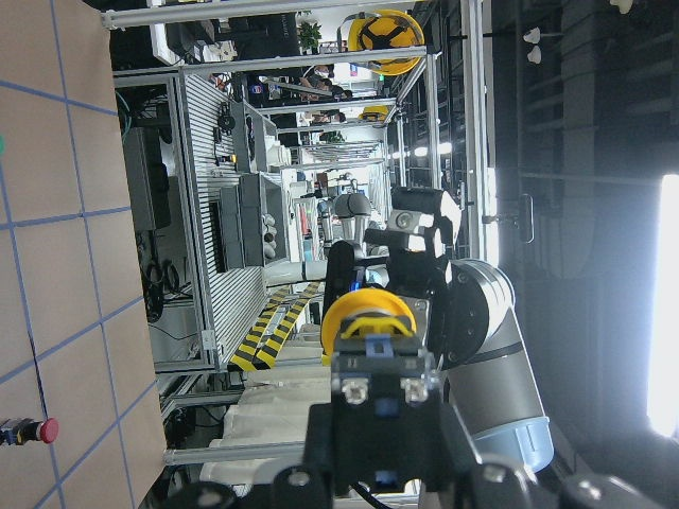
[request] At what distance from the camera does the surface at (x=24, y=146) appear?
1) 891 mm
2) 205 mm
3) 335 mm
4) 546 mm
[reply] 1
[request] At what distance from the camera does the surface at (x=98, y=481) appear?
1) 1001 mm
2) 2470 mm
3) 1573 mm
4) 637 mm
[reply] 1
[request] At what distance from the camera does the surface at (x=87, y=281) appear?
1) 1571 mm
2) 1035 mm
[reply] 2
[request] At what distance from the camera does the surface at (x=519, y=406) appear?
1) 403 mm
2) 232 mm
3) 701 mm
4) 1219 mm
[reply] 1
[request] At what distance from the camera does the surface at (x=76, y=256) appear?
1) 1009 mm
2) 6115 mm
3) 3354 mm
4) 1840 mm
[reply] 1
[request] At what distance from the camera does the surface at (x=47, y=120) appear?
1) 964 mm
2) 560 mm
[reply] 1
